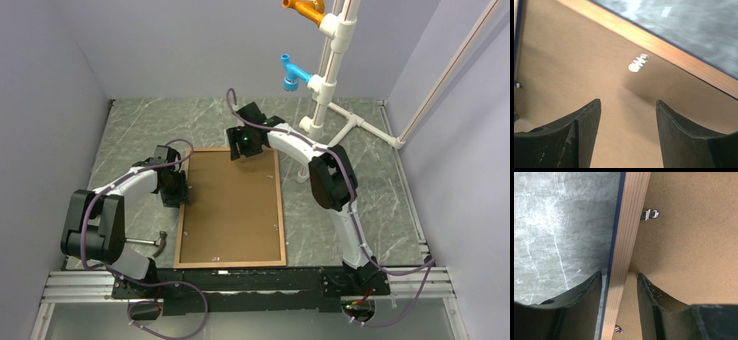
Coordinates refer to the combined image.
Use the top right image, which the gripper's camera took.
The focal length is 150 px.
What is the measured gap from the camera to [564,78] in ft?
0.689

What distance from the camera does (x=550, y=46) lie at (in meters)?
0.202

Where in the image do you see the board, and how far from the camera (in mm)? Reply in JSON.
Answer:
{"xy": [570, 63], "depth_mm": 199}

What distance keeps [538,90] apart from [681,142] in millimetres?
229

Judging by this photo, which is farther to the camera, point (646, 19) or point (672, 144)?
point (646, 19)

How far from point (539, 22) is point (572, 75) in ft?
0.257

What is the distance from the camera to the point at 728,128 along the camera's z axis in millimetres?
156

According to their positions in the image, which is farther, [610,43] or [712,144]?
[610,43]

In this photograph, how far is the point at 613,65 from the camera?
17.9cm

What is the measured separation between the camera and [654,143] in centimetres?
19.5

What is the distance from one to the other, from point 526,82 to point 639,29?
0.640ft

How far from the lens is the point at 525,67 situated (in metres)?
0.229

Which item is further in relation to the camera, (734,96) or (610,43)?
(610,43)

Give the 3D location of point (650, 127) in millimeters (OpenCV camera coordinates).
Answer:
(31, 55, 189)

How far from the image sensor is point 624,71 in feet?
0.580

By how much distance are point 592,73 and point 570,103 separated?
62mm

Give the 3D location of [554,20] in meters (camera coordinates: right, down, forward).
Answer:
(-0.087, -0.077, 0.188)

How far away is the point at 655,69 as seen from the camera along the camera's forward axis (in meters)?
0.163
